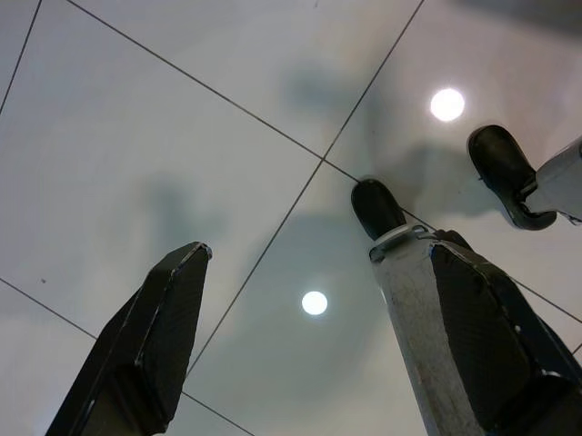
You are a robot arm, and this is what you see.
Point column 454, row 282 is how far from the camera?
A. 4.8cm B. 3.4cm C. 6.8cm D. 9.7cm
D
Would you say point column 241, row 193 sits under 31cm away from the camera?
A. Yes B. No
B
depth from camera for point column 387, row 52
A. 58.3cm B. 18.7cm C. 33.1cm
A
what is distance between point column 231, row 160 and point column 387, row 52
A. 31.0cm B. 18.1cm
A
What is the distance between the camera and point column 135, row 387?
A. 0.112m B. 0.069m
B
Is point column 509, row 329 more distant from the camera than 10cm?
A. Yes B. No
B
